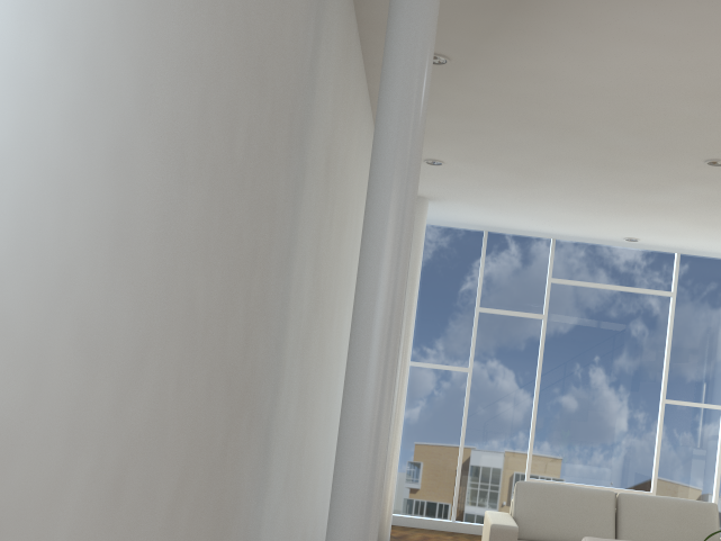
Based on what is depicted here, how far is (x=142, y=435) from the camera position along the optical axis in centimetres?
153

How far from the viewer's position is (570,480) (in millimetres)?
7719

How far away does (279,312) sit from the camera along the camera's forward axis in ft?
9.09

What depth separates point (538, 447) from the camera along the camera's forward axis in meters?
7.77

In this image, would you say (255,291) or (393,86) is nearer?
(255,291)

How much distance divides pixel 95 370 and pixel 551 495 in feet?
16.8

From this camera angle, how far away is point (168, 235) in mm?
1569

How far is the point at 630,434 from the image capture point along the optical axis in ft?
25.4

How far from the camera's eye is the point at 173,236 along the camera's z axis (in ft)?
5.26

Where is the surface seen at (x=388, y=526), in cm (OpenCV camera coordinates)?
(19, 176, 674)

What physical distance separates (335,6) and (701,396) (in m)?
5.58

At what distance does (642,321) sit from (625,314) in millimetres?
147

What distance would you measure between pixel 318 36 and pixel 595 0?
1.07 metres

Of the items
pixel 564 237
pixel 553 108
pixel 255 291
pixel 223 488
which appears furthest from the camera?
pixel 564 237

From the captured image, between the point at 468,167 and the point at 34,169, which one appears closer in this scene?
the point at 34,169

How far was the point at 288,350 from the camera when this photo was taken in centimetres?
303

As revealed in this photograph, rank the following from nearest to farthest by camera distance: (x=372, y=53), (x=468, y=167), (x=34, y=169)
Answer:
(x=34, y=169) < (x=372, y=53) < (x=468, y=167)

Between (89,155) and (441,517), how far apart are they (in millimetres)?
6922

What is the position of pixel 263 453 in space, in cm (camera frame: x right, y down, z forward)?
(-27, 51, 275)

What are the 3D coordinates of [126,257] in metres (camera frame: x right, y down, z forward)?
(-0.31, -0.02, 1.37)

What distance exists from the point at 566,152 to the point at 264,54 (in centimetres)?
346

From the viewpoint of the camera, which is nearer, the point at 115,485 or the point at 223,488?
the point at 115,485

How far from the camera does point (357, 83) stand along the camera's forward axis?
4.24 metres
